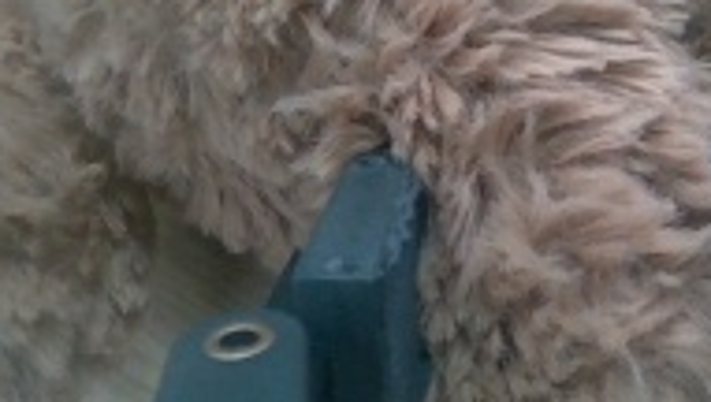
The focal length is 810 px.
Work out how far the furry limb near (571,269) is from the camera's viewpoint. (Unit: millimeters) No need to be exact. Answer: 80
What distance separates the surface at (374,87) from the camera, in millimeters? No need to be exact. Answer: 92
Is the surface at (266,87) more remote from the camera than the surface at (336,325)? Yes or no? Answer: Yes
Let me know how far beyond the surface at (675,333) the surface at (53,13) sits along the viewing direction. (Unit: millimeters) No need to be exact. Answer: 33
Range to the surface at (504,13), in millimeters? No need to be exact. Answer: 88
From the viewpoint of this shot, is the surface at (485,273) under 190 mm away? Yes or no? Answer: Yes
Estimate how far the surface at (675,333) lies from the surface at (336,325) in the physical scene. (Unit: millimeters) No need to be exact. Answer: 34
